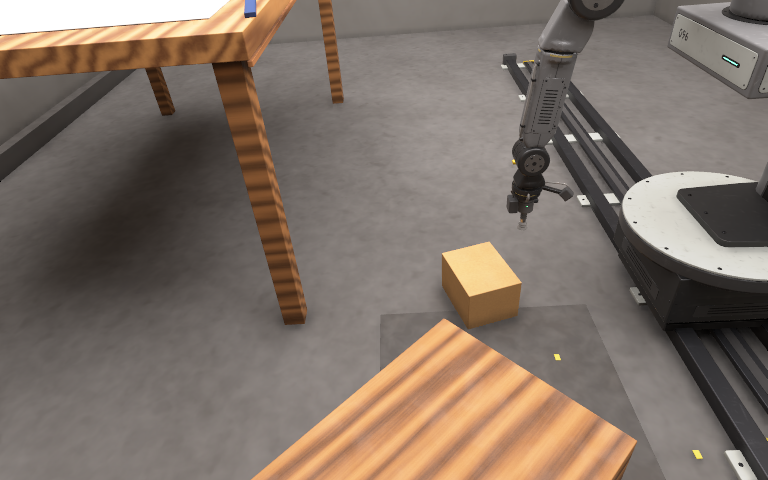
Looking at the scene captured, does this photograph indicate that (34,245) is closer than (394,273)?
No

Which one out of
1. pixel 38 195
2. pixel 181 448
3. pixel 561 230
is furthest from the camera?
pixel 38 195

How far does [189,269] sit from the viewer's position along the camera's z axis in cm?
154.7

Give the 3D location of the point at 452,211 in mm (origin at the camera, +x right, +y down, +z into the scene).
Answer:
(234, -97, 1695)

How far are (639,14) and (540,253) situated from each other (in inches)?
111.10

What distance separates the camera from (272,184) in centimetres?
107.6

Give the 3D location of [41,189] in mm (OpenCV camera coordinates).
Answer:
(-1410, -208, 2042)

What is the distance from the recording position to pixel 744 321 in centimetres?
115.5

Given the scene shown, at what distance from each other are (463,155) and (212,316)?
45.68 inches

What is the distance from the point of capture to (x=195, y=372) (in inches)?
48.05

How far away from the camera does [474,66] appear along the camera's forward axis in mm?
2850

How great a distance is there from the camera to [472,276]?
1247 mm

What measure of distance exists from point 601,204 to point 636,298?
0.403 meters

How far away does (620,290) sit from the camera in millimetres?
1338

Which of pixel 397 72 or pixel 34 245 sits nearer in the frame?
pixel 34 245

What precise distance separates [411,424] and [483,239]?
2.996 ft

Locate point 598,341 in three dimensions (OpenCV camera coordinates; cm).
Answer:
(51.9, 24.6, 120.0)

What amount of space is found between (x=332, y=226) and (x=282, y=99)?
1263 millimetres

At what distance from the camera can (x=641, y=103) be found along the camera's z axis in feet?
7.484

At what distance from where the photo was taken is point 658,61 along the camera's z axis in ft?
8.847

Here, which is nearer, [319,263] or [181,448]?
[181,448]

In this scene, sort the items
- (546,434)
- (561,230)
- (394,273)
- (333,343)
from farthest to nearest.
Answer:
(561,230), (394,273), (333,343), (546,434)

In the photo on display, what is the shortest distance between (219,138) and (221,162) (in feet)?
0.838
